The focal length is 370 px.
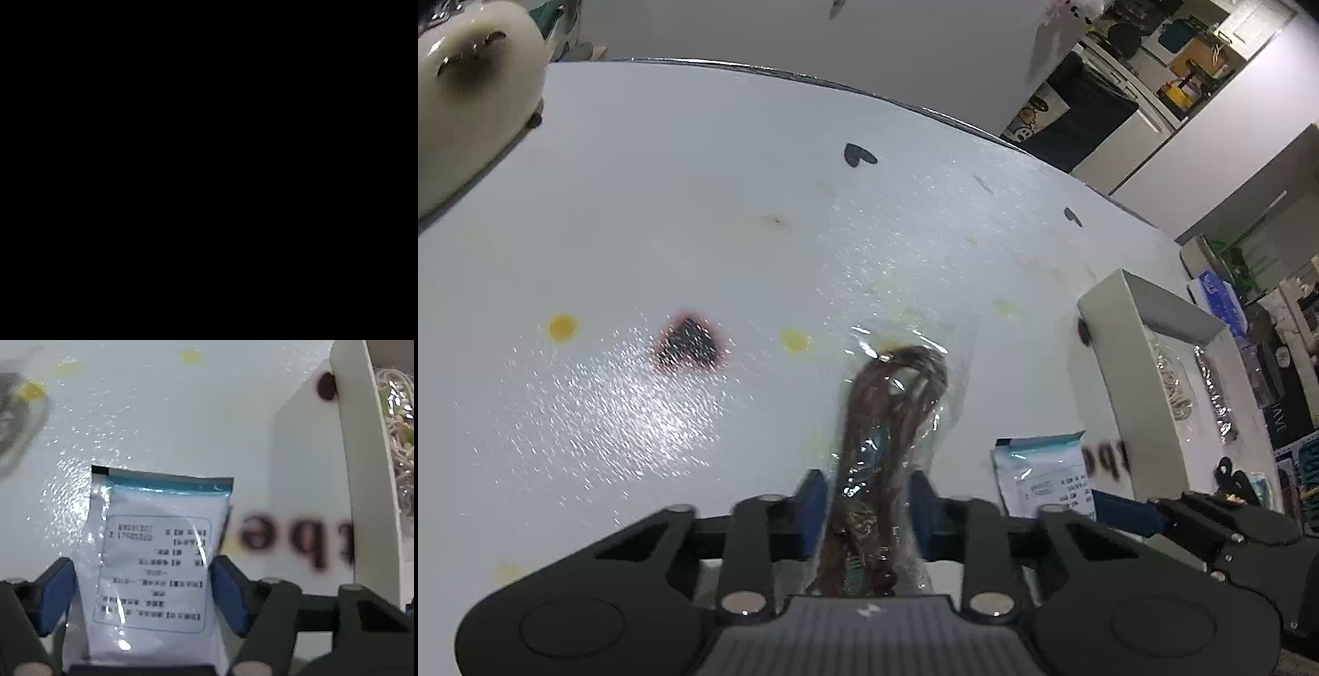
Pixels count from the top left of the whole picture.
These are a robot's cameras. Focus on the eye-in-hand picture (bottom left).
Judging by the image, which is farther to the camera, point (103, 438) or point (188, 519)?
point (103, 438)

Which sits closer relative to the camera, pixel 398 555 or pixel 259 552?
pixel 398 555

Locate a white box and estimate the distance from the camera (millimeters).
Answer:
(364, 426), 182 millimeters

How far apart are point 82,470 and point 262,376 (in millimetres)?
126

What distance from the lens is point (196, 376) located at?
21.9 cm

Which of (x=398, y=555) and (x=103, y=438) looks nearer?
(x=398, y=555)

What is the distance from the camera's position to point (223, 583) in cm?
12.5

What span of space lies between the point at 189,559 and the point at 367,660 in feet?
0.313

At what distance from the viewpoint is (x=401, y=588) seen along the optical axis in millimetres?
131

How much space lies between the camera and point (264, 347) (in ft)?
0.774

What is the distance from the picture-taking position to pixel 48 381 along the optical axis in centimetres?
20.3

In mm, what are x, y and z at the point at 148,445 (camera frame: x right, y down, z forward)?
(-31, -33, 196)

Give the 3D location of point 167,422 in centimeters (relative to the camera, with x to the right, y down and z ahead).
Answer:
(-2.1, -4.7, 20.3)

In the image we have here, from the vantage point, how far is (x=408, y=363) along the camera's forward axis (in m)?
0.232

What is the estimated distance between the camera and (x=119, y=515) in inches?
5.98

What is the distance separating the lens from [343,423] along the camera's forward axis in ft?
0.713

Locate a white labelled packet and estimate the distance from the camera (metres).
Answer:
(158,562), 0.147 metres

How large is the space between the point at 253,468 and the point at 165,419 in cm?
5.6

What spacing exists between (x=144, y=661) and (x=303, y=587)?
85 millimetres
